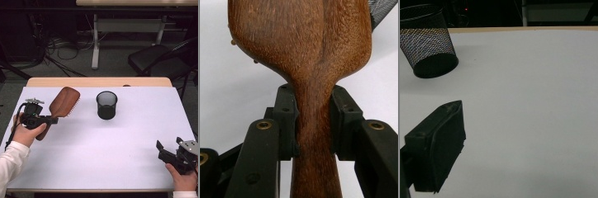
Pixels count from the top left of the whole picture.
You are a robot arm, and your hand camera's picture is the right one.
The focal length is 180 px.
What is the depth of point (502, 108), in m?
0.237
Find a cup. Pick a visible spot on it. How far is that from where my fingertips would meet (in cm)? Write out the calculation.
Where the fingertips would meet: pixel (531, 109), depth: about 11.2 cm
Cup: pixel (422, 39), depth: about 27.0 cm
Forward = object depth - fingertip depth = 27.0 - 11.2 = 15.8 cm
Right of the fingertips: about -15.1 cm
Down from the fingertips: about -9.7 cm
Distance = sqrt(forward^2 + right^2 + down^2) = sqrt(15.8^2 + (-15.1)^2 + (-9.7)^2) = 23.9 cm
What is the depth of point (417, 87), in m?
0.292
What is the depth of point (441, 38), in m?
0.288
